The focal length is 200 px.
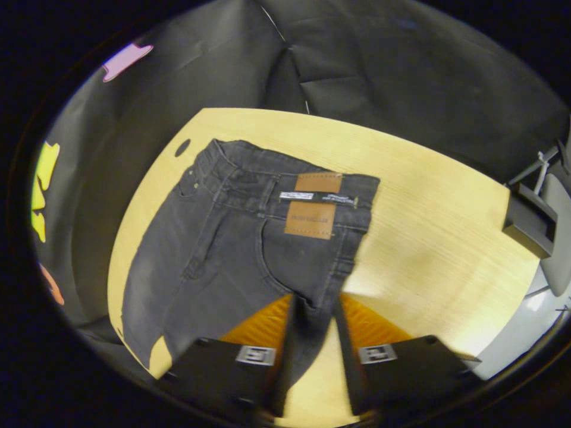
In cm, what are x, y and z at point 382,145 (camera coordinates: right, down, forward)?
(9.8, -8.3, 17.2)

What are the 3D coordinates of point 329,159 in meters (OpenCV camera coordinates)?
(0.045, -0.066, 0.192)

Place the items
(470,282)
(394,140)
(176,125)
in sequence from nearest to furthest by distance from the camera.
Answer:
(470,282) < (394,140) < (176,125)

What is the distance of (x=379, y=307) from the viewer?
12.1cm

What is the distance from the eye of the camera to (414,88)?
0.403 metres

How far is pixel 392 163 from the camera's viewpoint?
0.526ft

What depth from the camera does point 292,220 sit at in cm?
17.6

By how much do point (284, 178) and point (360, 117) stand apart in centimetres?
70.9

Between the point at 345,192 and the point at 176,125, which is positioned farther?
the point at 176,125

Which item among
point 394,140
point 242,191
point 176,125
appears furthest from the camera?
point 176,125

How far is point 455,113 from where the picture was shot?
0.378m

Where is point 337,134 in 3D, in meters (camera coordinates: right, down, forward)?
(0.058, -0.107, 0.202)

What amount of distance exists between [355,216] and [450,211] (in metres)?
0.087

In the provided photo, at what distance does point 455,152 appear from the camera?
1.718 ft

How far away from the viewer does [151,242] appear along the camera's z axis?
29.3 centimetres

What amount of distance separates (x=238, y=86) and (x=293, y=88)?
0.249m

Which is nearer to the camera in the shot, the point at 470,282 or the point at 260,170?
the point at 470,282

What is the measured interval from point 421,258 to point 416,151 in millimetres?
121

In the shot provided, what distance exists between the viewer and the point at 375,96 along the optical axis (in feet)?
1.771

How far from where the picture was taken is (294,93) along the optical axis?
654mm

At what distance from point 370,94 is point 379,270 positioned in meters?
0.742

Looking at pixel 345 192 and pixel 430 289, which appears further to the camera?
pixel 345 192

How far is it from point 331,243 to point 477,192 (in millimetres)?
153
